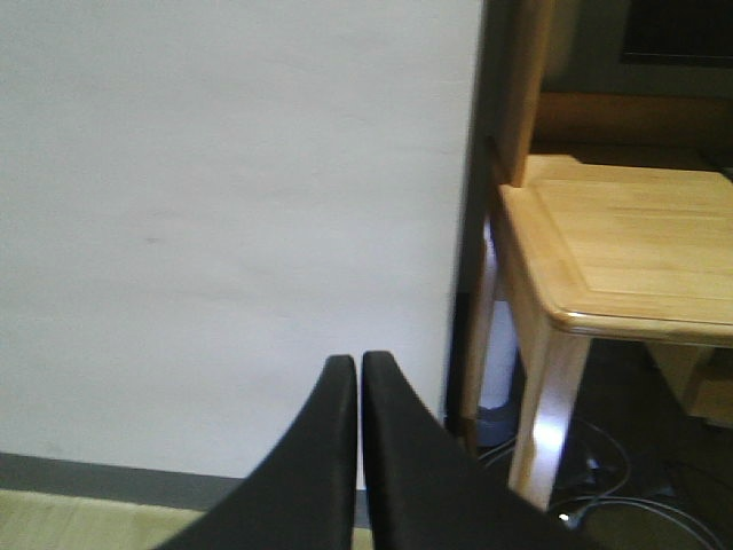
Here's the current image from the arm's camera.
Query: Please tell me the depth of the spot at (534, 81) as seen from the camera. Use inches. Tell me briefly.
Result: The z-distance from the camera to the spot at (534, 81) is 27.4 inches.
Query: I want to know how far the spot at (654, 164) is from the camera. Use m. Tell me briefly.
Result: From the viewpoint of this photo, the spot at (654, 164) is 0.849 meters away.
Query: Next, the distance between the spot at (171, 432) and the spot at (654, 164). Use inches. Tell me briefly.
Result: Measured in 3D, the distance from the spot at (171, 432) to the spot at (654, 164) is 36.4 inches.
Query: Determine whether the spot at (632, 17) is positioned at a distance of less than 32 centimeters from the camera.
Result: No
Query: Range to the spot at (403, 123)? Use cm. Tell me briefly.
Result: The spot at (403, 123) is at a depth of 73.7 centimeters.
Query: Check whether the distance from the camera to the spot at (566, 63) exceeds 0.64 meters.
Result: Yes
